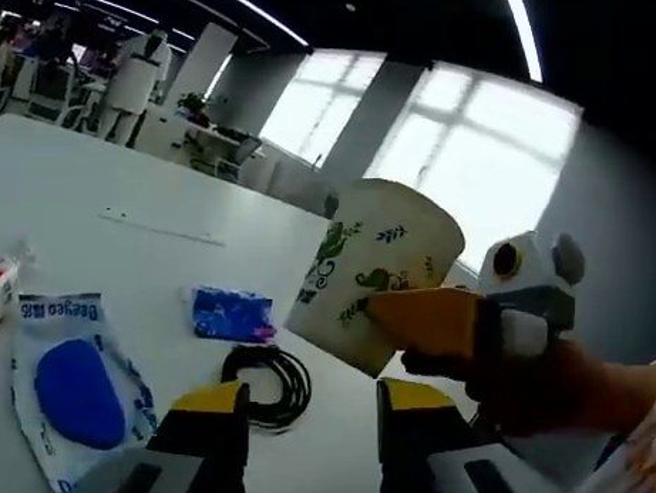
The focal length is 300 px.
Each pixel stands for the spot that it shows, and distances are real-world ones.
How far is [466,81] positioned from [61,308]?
333.8cm

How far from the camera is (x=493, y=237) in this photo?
2172 mm

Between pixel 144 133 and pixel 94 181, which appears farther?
pixel 144 133

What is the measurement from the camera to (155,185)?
694mm

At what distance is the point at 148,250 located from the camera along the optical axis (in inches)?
16.94

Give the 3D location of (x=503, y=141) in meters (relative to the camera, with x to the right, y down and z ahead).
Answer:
(1.546, -0.916, 2.197)

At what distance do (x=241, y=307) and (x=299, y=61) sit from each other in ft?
16.693

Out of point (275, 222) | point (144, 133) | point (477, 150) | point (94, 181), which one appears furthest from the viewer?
point (144, 133)

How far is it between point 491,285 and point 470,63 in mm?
3266

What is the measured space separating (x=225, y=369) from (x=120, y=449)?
0.506 feet

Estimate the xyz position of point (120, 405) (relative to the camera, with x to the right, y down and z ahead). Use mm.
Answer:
(-172, 133, 180)

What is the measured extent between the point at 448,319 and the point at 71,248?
0.450 m

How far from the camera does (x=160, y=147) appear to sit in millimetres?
2827

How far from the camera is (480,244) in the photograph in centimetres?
224.1

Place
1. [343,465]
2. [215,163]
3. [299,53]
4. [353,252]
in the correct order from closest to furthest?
[353,252]
[343,465]
[215,163]
[299,53]

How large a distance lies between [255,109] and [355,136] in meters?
2.433

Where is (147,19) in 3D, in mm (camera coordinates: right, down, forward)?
(-3353, -4359, 3665)

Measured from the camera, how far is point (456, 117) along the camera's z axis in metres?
2.548

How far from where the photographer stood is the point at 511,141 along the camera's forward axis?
213.9 centimetres

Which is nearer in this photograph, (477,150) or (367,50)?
(477,150)

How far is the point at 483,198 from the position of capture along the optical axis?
89.61 inches

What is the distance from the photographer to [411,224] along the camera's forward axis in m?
0.131

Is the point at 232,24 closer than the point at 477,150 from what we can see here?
No
